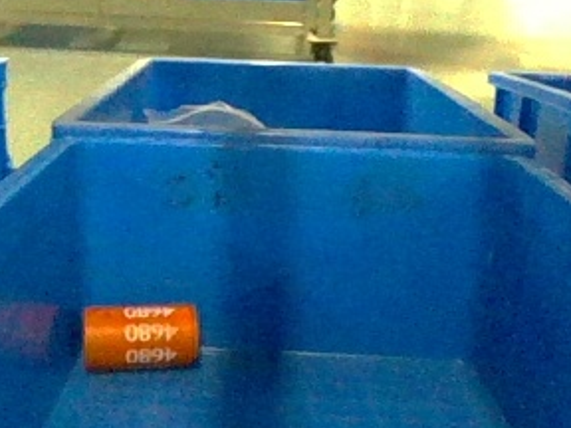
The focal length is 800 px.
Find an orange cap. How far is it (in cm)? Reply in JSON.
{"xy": [141, 335], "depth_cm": 55.1}
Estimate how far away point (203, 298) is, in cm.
58.5
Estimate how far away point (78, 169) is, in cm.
55.2
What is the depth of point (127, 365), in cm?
55.3
